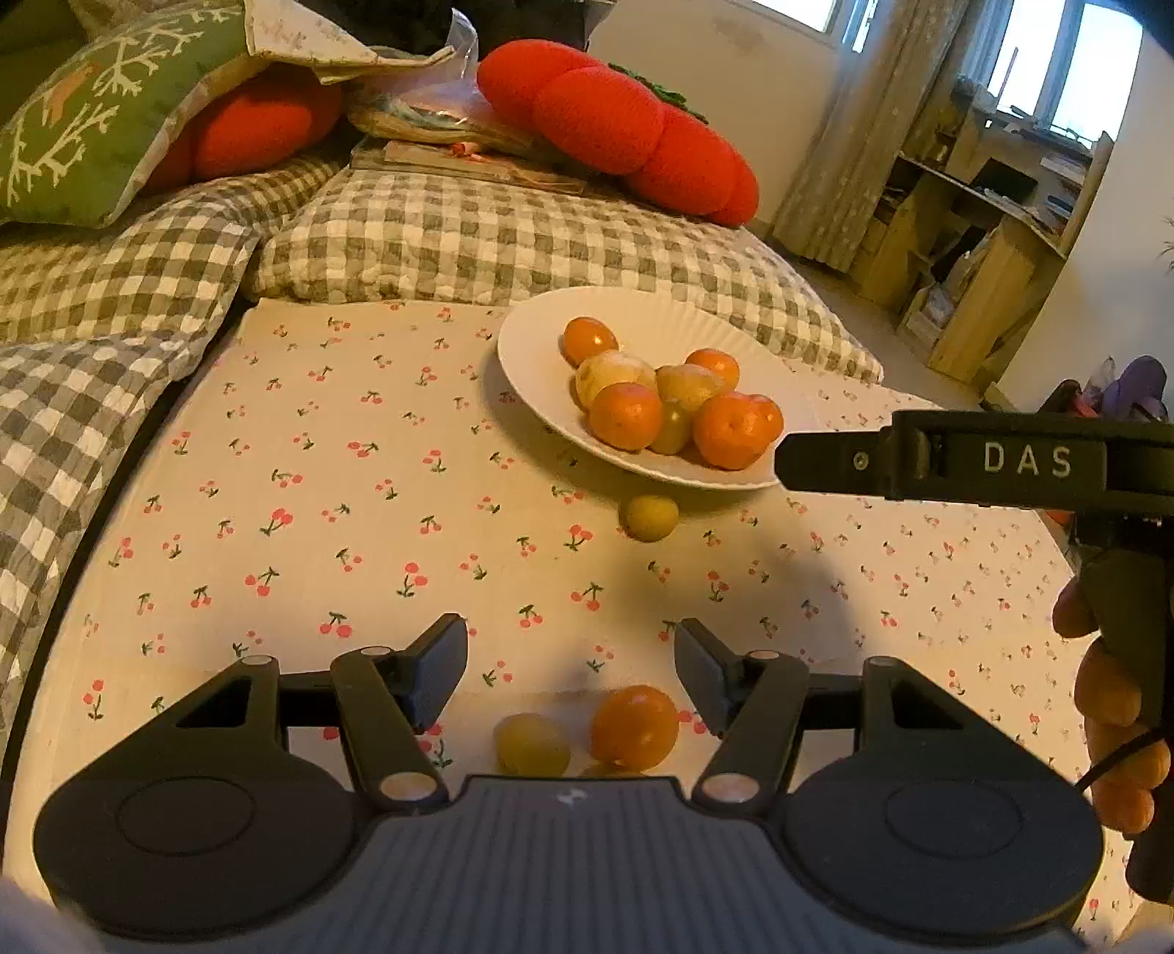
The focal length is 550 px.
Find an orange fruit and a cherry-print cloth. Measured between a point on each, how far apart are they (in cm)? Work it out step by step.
Orange fruit: at (625, 419), depth: about 27.1 cm
Cherry-print cloth: at (352, 478), depth: about 27.1 cm
Gap in the image plane: about 14.4 cm
Depth gap = 27.1 - 27.1 = 0.0 cm
Total distance = sqrt(gap in the image plane^2 + depth gap^2) = sqrt(14.4^2 + 0.0^2) = 14.4 cm
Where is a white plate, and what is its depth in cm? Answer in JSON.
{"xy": [662, 329], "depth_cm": 39.6}
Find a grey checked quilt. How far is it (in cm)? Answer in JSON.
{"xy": [373, 236], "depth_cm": 36.3}
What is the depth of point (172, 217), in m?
0.291
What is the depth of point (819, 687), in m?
0.086
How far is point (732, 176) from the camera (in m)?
0.499
